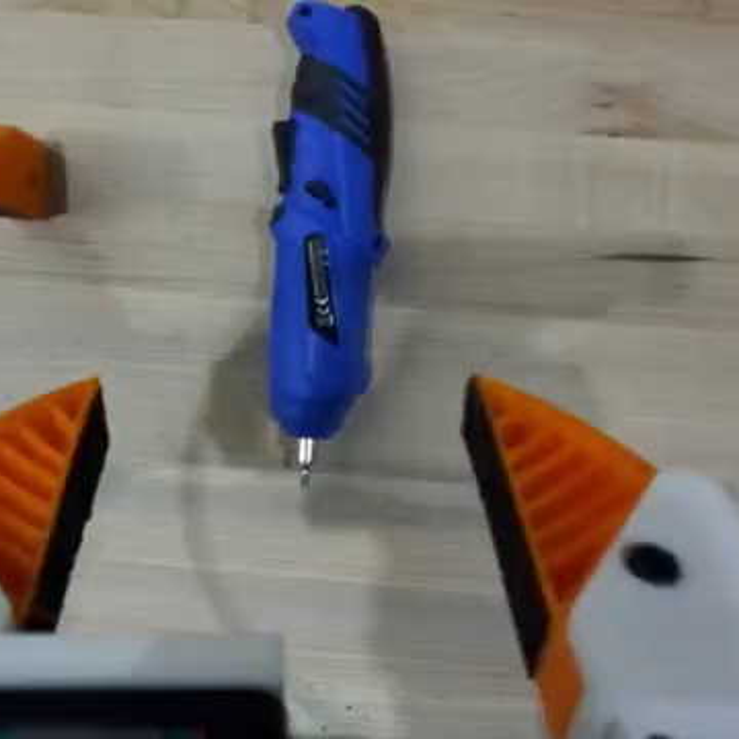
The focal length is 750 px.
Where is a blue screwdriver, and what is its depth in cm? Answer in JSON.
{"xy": [333, 134], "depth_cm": 34.1}
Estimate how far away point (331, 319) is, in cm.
34.1
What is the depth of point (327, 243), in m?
0.341
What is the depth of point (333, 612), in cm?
39.4
